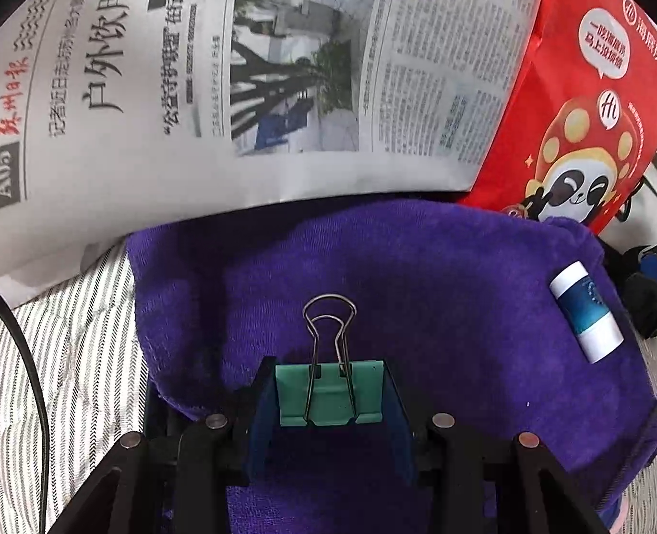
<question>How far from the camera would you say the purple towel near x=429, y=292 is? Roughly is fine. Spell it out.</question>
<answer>Seventeen centimetres.</answer>
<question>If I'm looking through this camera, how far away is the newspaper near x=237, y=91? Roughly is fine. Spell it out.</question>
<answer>Ten centimetres.</answer>
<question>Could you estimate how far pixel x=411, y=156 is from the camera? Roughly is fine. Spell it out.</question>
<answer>Fifteen centimetres.</answer>
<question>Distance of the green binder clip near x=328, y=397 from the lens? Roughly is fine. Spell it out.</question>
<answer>Ten centimetres.</answer>
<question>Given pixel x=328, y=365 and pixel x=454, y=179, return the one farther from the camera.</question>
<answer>Pixel x=454, y=179.</answer>
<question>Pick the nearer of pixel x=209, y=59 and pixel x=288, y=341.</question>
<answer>Pixel x=209, y=59.</answer>
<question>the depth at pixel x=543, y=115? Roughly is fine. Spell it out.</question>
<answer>Thirteen centimetres.</answer>
